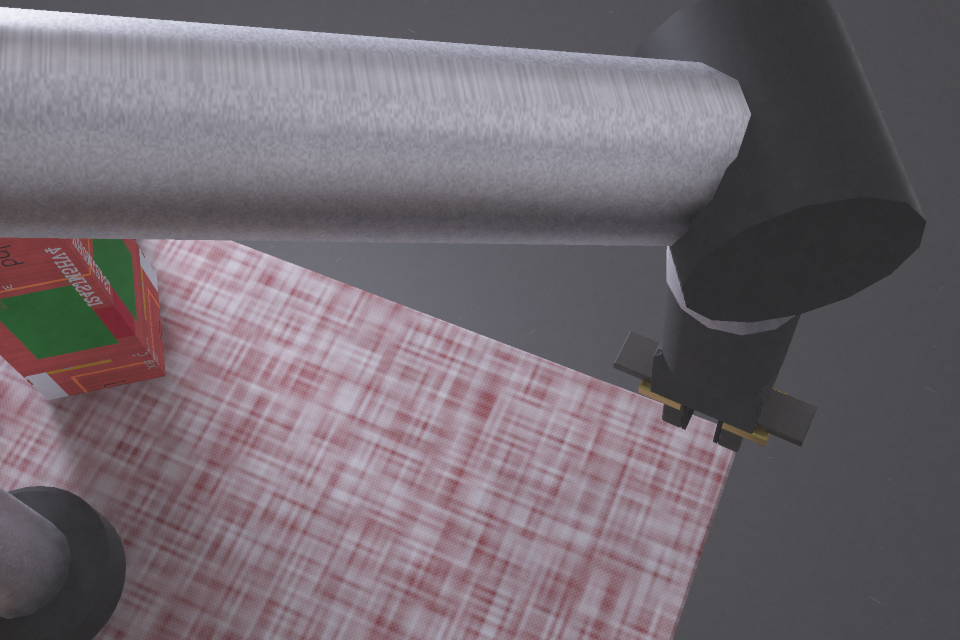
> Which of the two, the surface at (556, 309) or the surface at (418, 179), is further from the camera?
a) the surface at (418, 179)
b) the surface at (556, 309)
b) the surface at (556, 309)
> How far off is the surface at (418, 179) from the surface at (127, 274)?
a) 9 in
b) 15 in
b) 15 in
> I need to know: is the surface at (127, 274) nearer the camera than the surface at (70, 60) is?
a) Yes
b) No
b) No
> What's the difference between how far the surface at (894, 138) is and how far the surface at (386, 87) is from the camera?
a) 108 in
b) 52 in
b) 52 in
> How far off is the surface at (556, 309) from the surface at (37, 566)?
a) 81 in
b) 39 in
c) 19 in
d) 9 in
b) 39 in
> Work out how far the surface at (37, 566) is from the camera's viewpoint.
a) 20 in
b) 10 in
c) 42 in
a) 20 in
